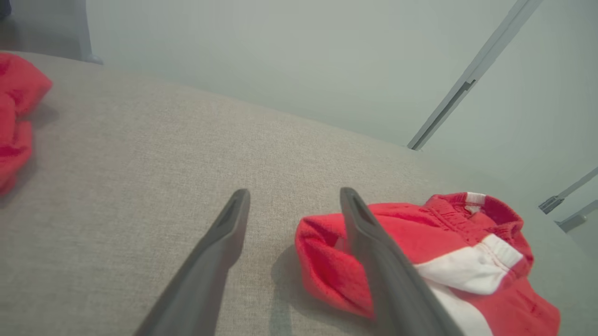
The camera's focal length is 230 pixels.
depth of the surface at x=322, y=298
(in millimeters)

130 mm

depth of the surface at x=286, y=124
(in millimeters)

333 mm

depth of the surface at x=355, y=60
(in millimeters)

594 mm

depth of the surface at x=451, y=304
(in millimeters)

130 mm

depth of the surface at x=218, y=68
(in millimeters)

578 mm

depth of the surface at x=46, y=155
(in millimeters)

159 mm

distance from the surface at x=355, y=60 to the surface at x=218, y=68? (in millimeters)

352 mm

